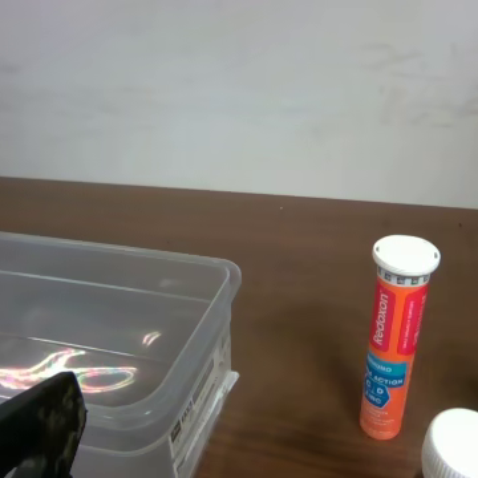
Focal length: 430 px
[request] Dragging the white cap at (468, 452) to the right in the image: away from the centre or toward the centre?
[A] away from the centre [B] toward the centre
[reply] A
[request] Which vertical edge of the frame is not the closest one to the container at (405, 254), left or right?
[A] left [B] right
[reply] A
[request] Suppose a half-photo thumbnail must exclude the white cap at (468, 452). Which half, right or left, should it show?
[A] left [B] right
[reply] A
